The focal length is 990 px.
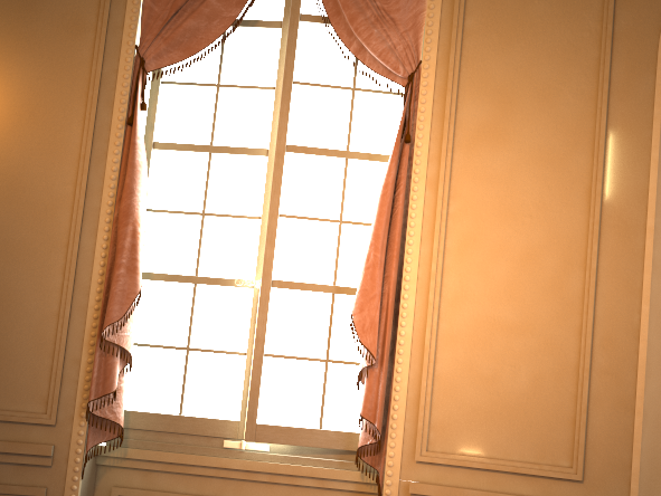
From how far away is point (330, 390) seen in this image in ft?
14.4

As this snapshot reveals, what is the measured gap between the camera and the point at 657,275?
12.2 feet

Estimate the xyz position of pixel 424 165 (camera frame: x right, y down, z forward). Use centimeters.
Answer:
(40, -35, 424)

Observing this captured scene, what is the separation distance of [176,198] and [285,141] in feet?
1.98

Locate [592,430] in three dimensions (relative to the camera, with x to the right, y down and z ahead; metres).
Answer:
(1.00, 0.70, 3.71)

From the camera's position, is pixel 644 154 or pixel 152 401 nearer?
pixel 644 154

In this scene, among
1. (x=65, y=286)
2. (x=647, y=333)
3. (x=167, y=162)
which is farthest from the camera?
(x=167, y=162)

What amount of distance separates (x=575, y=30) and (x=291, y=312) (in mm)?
1710

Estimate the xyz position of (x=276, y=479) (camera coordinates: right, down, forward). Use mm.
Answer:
(-237, 1030, 4386)

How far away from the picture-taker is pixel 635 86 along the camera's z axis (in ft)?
12.6

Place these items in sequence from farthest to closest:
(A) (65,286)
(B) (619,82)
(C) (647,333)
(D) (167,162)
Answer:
(D) (167,162) > (A) (65,286) > (B) (619,82) > (C) (647,333)

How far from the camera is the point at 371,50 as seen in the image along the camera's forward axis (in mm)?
4381

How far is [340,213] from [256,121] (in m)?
0.62

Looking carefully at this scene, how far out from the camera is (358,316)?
163 inches

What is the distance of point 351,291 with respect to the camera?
4440mm

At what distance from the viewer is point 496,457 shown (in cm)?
389

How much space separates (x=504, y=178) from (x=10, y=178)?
2.15m

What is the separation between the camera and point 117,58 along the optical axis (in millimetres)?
4558

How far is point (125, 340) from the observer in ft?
14.2

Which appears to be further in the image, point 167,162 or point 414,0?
point 167,162

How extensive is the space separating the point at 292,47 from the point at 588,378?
6.64 ft

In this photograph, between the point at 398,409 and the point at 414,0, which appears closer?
the point at 398,409

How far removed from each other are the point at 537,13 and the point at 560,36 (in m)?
0.15
